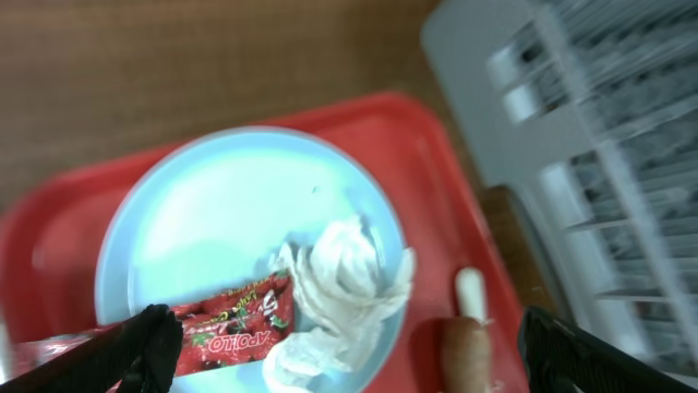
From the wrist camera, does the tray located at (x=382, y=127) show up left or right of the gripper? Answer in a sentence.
Relative to my fingers, the tray located at (x=382, y=127) is on my right.

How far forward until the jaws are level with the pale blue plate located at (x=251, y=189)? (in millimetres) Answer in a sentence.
Depth-wise, along the approach, the pale blue plate located at (x=251, y=189) lies in front of the fingers by 146 millimetres.

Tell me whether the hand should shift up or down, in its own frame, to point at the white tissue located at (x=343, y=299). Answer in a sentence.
In the gripper frame, pointing straight at the white tissue located at (x=343, y=299) requires the gripper to move down.

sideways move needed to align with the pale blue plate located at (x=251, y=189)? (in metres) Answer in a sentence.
Taken left-right from the claw, the pale blue plate located at (x=251, y=189) is located 0.065 metres to the left.

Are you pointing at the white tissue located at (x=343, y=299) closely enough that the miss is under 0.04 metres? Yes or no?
no

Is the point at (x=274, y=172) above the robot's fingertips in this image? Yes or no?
Yes.

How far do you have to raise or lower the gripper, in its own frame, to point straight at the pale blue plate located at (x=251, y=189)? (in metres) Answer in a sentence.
In gripper coordinates, the vertical correction needed to align with the pale blue plate located at (x=251, y=189) is 0.028 metres down.

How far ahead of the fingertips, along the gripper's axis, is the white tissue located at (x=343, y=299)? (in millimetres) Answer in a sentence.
Projected onto the approach axis, the distance from the fingertips to the white tissue located at (x=343, y=299) comes to 113 millimetres.

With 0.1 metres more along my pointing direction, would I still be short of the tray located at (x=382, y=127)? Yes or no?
yes

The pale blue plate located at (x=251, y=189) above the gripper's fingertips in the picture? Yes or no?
Yes.

